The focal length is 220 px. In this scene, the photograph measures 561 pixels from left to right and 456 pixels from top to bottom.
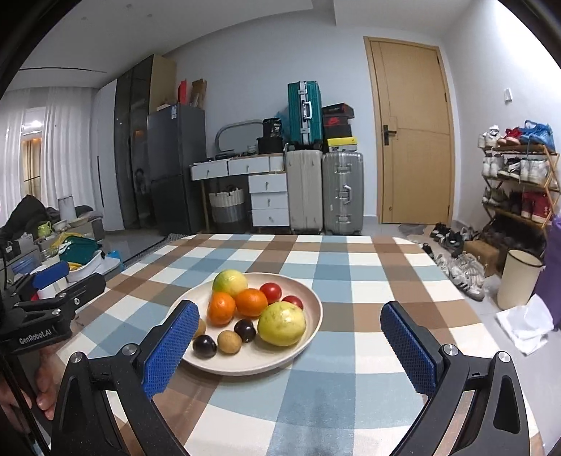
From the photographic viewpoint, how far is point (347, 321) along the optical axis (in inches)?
10.10

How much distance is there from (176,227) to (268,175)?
119.3cm

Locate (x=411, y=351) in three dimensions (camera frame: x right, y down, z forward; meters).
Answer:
(0.052, 0.048, 0.067)

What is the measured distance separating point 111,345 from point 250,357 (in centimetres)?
20.0

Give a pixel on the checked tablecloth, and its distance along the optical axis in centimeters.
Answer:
(370, 280), 35.0 centimeters

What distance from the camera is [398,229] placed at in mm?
2005

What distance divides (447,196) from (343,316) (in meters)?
2.505

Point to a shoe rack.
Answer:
(522,186)

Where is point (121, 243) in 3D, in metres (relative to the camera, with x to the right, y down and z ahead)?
(-2.028, 0.157, 2.306)

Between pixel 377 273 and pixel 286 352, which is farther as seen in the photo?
pixel 377 273

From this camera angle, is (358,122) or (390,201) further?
(390,201)

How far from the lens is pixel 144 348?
63 mm

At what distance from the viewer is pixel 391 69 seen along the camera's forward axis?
1728mm

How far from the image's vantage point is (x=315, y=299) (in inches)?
10.69

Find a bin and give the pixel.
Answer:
(518, 277)

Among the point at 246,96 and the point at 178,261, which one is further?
the point at 246,96

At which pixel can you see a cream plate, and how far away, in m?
[312, 316], 0.257 m

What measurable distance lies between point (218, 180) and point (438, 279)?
7.919ft

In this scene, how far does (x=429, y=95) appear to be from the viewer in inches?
66.74

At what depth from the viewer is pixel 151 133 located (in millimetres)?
2029

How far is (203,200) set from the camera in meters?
2.305
